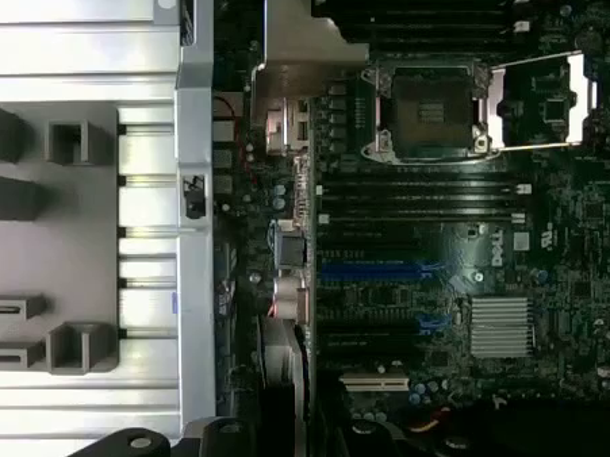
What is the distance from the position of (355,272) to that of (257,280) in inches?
2.82

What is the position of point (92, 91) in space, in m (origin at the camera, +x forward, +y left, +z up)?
(0.398, 0.164, 0.106)

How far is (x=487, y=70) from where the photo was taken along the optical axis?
39.9cm

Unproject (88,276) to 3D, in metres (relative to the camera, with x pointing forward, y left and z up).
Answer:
(0.395, 0.166, -0.037)

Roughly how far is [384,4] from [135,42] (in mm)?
188

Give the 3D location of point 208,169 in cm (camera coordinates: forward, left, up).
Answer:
(24.1, 4.4, 2.7)

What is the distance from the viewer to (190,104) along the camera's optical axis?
0.782 ft

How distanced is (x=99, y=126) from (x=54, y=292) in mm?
133

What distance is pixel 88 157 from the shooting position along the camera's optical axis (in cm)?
35.9

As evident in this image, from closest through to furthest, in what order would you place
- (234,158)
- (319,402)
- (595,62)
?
(319,402), (234,158), (595,62)

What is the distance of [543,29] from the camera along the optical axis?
0.406 m

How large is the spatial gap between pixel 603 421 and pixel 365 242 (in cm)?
20.8

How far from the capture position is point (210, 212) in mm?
241

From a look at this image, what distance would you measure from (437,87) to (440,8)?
2.26 inches

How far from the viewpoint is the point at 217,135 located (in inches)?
14.20

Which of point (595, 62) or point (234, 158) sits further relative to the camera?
point (595, 62)

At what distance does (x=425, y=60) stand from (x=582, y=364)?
0.255 m

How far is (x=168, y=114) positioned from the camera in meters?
0.401

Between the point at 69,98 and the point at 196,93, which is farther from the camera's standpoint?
the point at 69,98

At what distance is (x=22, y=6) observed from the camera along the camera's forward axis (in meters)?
0.393

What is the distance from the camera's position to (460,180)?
401 millimetres

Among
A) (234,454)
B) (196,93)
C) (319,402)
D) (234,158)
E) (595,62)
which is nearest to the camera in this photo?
(234,454)
